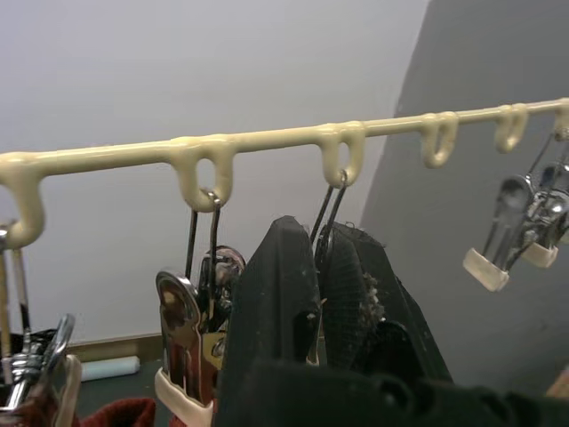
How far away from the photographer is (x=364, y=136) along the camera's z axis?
0.110 metres

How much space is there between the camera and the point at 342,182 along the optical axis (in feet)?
0.369

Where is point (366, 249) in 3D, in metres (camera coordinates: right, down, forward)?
(0.019, 0.008, 0.081)

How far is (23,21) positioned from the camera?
45.8 centimetres

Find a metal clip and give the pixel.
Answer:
(337, 202)

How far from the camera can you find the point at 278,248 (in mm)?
79

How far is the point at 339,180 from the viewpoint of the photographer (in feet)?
0.365

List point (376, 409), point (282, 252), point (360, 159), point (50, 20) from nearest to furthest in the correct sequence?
point (376, 409) < point (282, 252) < point (360, 159) < point (50, 20)

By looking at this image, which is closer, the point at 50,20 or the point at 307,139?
the point at 307,139

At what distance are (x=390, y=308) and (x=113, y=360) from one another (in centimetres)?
94.9

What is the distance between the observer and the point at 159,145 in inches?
3.74

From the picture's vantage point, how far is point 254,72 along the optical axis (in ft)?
1.926

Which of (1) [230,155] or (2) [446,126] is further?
(2) [446,126]

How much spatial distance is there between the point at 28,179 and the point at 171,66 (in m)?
0.522

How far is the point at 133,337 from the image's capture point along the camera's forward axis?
817 millimetres

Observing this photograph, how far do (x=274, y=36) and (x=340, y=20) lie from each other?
0.401 ft

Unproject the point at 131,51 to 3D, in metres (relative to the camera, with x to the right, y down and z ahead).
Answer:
(-0.230, -0.240, 0.513)
